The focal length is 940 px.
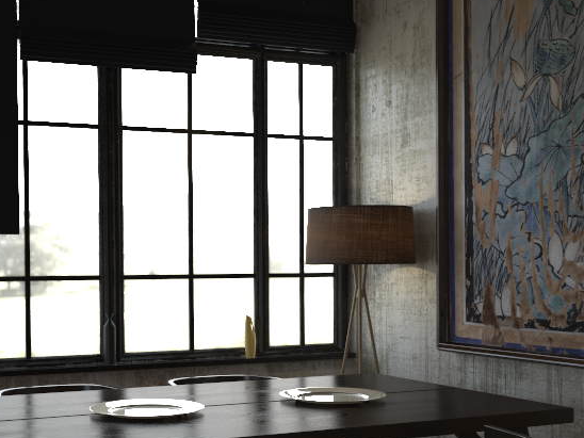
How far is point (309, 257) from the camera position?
21.1 feet

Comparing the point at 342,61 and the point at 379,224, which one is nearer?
the point at 379,224

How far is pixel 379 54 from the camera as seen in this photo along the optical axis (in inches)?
281

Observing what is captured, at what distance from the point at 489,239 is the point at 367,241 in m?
0.76

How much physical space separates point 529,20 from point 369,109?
1.74m

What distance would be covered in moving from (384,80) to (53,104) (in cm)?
241

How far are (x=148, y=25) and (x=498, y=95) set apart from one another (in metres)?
2.39

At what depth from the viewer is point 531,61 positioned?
5708 millimetres

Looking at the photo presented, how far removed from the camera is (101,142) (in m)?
6.44

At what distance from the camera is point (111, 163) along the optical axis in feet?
21.2

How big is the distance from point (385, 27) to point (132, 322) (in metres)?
2.82

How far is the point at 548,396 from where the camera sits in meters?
5.58

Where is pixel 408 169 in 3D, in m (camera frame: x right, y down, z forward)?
(0.81, -0.34, 6.80)

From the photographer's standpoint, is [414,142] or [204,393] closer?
[204,393]

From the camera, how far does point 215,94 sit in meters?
6.90

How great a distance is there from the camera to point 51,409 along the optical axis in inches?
169

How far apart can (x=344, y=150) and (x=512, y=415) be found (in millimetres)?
3420

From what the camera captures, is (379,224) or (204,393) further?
(379,224)

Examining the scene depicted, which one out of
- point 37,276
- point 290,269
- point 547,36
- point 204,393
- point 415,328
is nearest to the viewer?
point 204,393

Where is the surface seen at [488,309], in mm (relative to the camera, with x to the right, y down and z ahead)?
(1203, 563, 5952)

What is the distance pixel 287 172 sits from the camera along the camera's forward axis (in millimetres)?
7155

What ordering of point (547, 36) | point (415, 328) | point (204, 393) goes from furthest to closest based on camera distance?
1. point (415, 328)
2. point (547, 36)
3. point (204, 393)

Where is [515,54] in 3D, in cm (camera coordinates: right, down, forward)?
(130, -96, 582)
